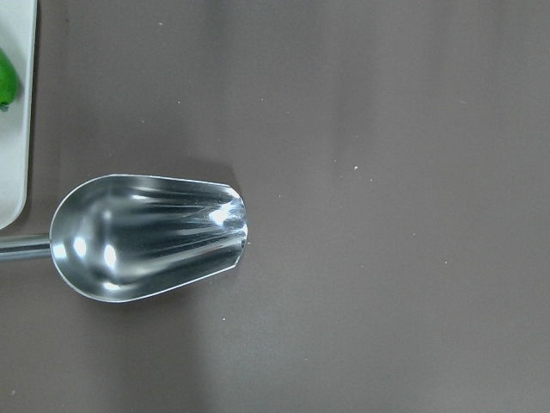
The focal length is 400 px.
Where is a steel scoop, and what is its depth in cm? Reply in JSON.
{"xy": [132, 237], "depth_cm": 32.0}
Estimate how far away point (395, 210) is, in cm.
35.2
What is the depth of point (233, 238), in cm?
33.8
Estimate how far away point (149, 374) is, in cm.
35.2
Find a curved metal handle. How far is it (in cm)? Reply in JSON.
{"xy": [26, 247], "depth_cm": 28.6}
